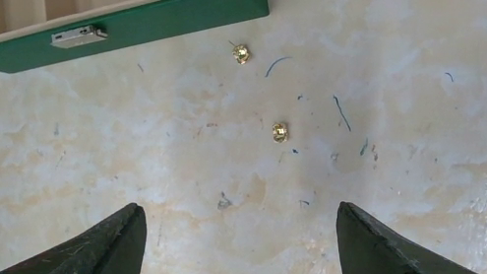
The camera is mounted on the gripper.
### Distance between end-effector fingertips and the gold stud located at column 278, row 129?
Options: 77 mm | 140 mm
140 mm

